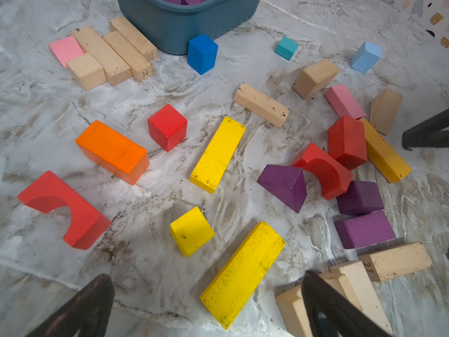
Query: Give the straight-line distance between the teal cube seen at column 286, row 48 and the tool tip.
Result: About 34.1 cm
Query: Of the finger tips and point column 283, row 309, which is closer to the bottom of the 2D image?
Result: Point column 283, row 309
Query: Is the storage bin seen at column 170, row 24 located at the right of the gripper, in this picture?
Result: Nope
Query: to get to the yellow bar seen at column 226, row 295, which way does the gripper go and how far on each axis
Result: 1.5 cm right, 6.4 cm down, 3.3 cm forward
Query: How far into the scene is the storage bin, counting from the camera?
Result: About 22.6 cm
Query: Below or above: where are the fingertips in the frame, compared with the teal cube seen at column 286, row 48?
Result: Below
